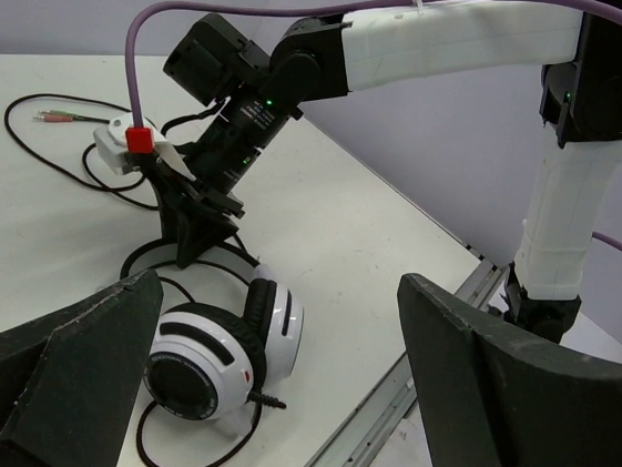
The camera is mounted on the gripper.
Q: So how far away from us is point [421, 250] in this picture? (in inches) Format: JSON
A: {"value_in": 28.7}
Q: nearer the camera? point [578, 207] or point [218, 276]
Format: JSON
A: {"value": "point [578, 207]"}
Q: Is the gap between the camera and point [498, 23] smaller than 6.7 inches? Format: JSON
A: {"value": false}
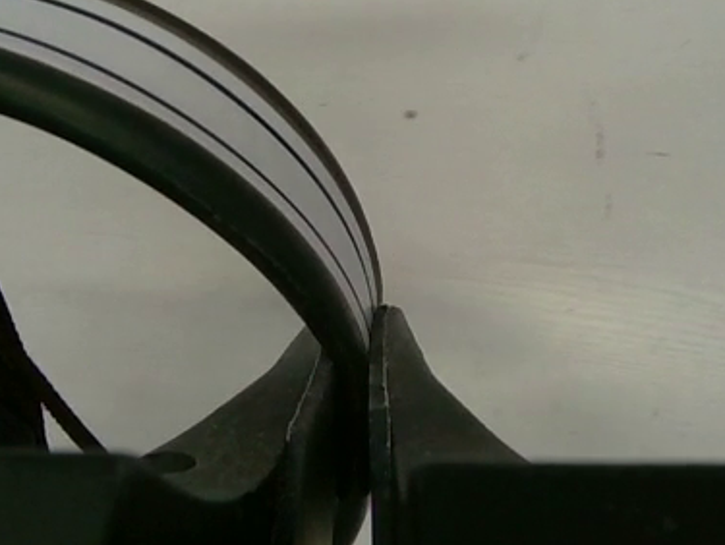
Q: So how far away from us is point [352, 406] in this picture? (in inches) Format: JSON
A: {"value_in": 3.9}
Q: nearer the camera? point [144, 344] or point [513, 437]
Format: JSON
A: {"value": "point [513, 437]"}
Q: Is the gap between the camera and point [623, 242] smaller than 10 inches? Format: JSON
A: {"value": false}
